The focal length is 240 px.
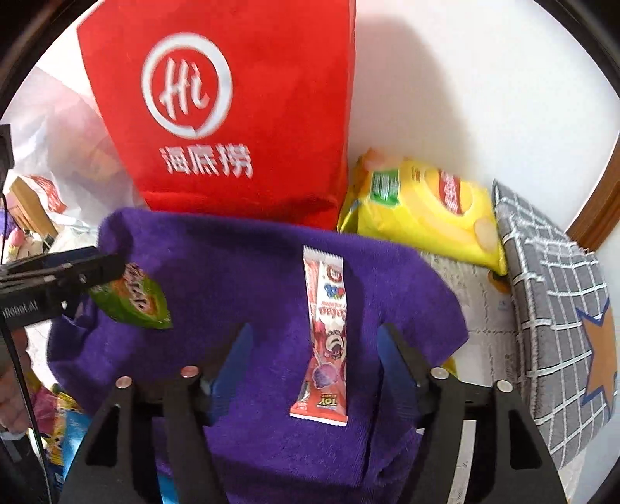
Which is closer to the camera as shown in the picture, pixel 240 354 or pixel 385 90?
pixel 240 354

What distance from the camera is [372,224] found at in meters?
0.20

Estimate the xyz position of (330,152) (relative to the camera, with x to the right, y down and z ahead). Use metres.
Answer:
(0.010, -0.071, 0.140)

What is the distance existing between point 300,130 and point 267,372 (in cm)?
16.5

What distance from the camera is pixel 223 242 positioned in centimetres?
20.7

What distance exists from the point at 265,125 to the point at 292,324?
0.469ft

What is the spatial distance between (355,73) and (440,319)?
246 mm

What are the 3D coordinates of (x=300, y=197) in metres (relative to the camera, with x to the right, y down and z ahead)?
(-0.011, -0.050, 0.178)

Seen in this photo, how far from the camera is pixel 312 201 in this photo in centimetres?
17.9

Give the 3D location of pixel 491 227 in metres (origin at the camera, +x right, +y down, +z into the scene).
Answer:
(0.186, -0.038, 0.199)

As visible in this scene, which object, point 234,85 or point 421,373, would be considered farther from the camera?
point 234,85

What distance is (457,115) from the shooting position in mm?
196

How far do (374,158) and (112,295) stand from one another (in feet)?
0.92

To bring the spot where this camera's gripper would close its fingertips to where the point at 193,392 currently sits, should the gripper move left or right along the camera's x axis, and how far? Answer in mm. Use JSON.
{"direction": "left", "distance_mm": 42}

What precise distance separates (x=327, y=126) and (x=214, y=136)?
8.2cm

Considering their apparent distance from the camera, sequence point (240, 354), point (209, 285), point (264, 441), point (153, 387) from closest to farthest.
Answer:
point (153, 387) < point (240, 354) < point (264, 441) < point (209, 285)

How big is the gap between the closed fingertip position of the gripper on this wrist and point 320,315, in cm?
2.5

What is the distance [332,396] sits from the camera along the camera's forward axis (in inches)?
5.36

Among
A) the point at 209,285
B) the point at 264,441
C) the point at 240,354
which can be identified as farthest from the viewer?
the point at 209,285

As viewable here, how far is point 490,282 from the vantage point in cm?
20.0

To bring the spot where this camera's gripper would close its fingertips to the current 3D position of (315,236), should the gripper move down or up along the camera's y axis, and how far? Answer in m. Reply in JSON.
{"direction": "up", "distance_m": 0.058}

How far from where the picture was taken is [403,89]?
0.627 feet

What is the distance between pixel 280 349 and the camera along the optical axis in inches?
6.59

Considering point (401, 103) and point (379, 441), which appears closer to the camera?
point (379, 441)

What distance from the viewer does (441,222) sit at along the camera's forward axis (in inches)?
7.68

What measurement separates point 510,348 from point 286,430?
0.702 ft

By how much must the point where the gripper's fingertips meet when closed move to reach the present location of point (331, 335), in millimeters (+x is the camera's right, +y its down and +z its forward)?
(10, 10, 21)
